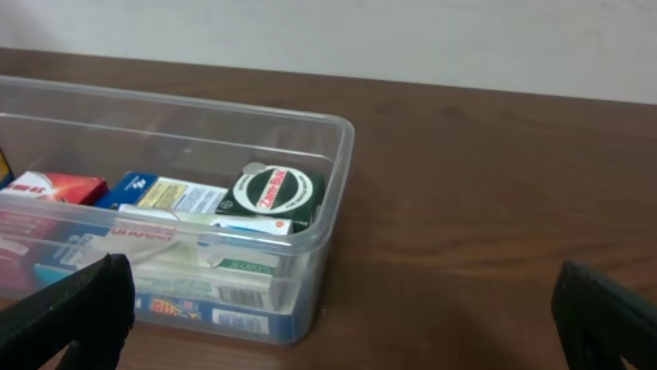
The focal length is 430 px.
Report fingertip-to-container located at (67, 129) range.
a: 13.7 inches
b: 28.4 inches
a
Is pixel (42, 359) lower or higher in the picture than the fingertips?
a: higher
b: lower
b
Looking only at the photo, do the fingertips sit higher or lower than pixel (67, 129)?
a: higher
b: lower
b
